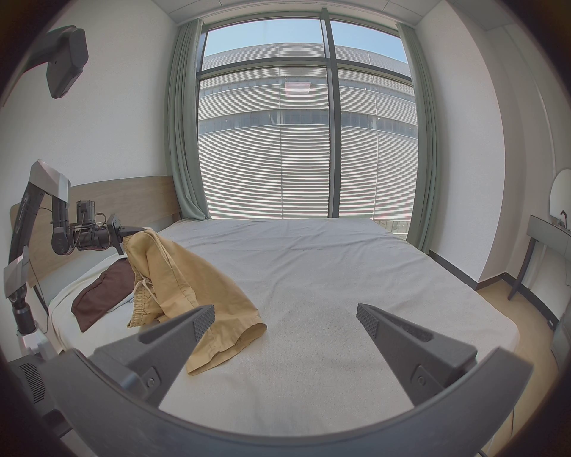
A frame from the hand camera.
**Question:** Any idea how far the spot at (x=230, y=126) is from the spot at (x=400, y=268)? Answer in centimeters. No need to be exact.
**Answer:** 177

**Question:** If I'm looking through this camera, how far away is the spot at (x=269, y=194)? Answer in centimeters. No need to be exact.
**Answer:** 153

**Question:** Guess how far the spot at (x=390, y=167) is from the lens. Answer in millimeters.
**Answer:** 1315

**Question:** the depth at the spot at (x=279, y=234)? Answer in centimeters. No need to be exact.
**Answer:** 103

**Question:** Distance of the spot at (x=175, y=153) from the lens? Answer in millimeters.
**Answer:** 1207

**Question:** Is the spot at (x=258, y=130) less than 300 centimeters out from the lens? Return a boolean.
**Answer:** true

